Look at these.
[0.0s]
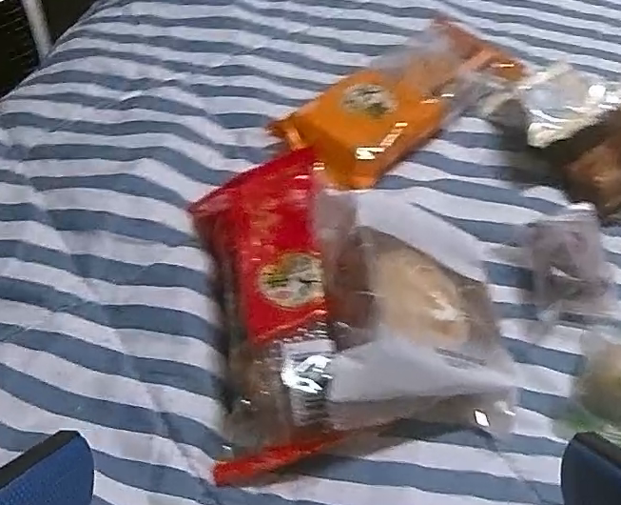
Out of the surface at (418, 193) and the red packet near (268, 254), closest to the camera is the red packet near (268, 254).
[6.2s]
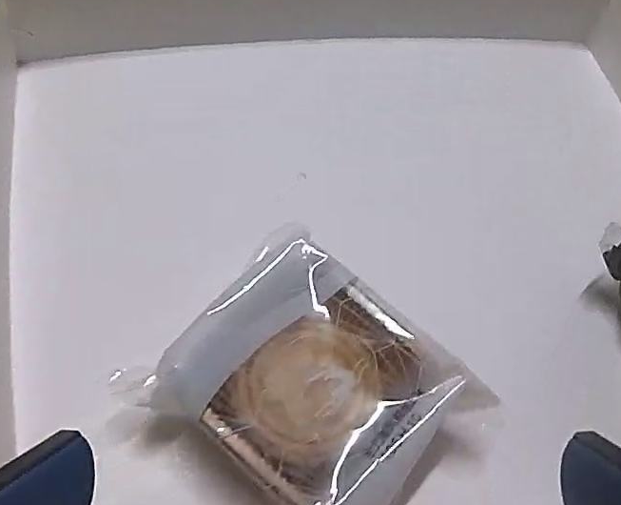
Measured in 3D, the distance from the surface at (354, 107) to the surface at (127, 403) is 16.9cm.
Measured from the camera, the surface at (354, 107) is 32.3cm away.
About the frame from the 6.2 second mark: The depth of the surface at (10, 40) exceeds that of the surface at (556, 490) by 4.8cm.
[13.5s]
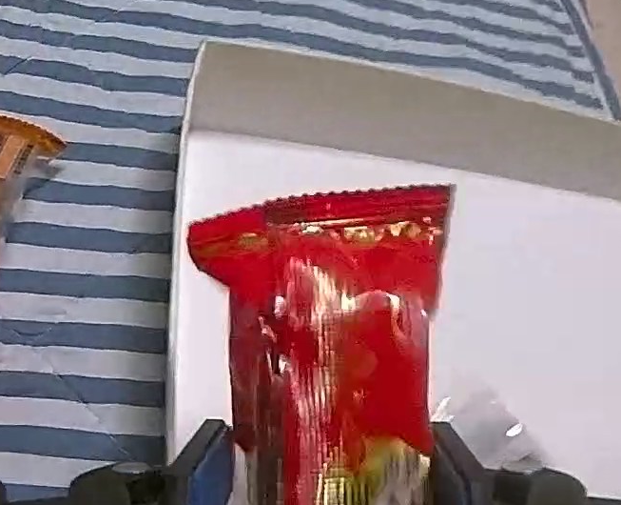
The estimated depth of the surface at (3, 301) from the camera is 24.8cm.
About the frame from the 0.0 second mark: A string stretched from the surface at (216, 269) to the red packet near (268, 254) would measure 2.9cm.
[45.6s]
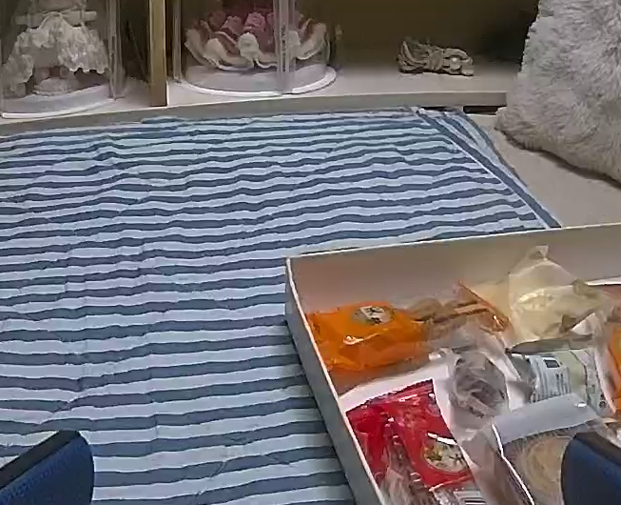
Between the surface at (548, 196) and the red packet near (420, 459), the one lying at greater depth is the surface at (548, 196).
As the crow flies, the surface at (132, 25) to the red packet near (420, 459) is 63.6cm.
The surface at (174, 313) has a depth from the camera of 49.3cm.
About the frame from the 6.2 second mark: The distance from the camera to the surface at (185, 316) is 25.8cm.
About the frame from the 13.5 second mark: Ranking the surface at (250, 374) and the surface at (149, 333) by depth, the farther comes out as the surface at (149, 333).
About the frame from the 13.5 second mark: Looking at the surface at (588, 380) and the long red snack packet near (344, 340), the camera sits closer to the long red snack packet near (344, 340).
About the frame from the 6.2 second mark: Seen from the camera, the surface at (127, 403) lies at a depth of 23.8cm.
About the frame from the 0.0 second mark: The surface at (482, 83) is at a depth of 36.2cm.
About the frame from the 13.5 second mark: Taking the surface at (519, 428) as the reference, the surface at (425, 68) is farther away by 13.9cm.
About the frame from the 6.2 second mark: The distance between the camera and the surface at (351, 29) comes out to 34.3cm.
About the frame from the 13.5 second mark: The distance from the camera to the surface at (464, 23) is 41.4cm.
